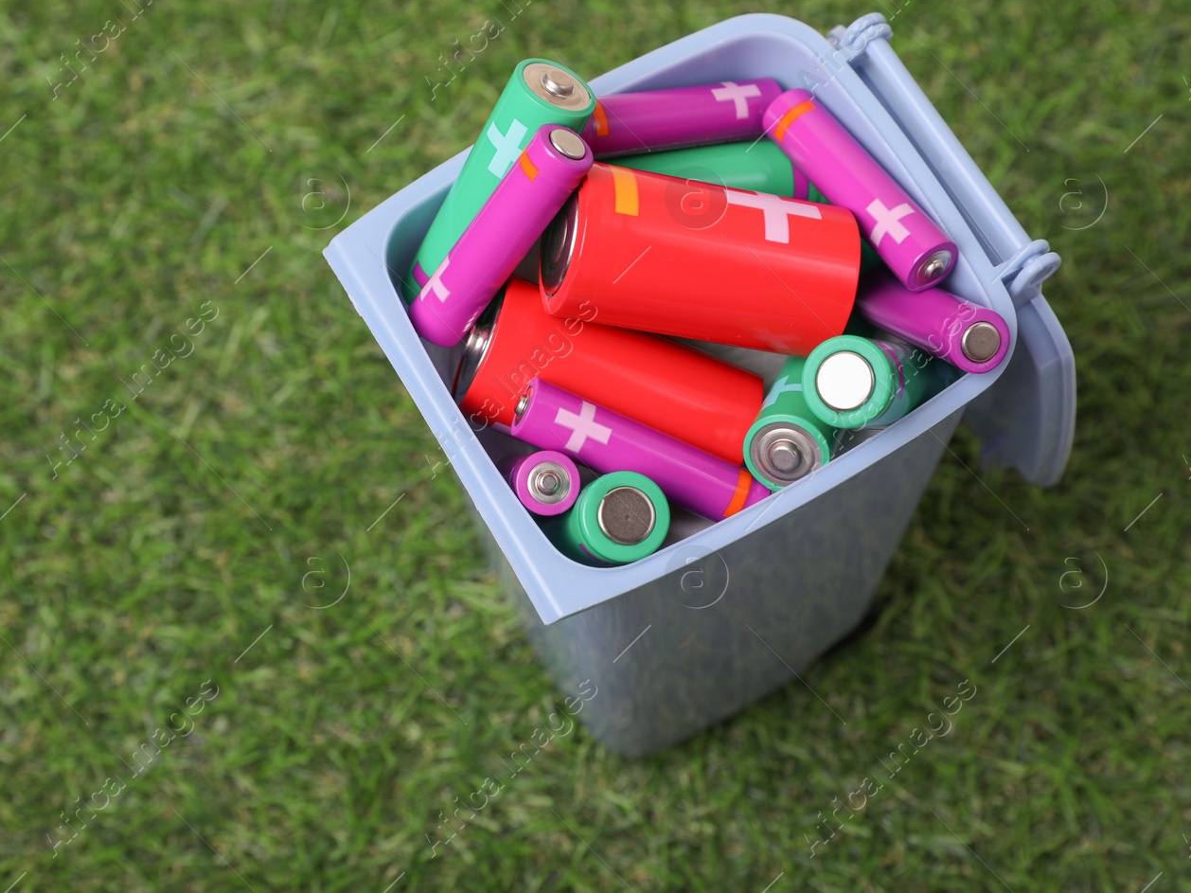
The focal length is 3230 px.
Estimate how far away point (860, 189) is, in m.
0.526
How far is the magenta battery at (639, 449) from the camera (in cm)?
52.1
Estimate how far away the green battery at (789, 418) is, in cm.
51.5
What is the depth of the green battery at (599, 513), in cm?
51.3
